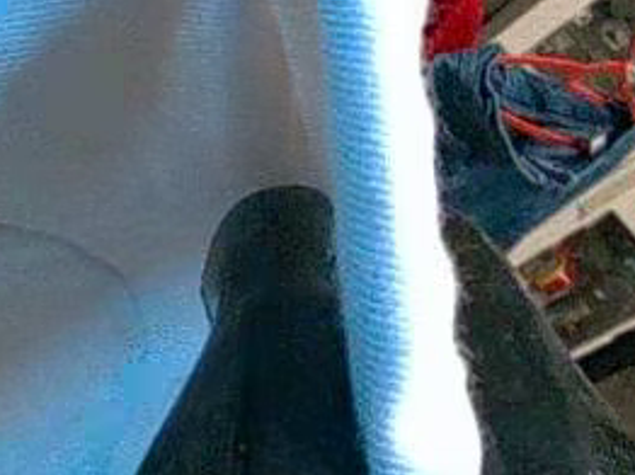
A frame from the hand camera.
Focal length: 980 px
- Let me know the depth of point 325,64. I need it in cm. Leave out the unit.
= 6
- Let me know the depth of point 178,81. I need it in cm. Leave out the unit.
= 9
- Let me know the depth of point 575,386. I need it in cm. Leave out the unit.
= 7
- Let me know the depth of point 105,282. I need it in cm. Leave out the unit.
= 11
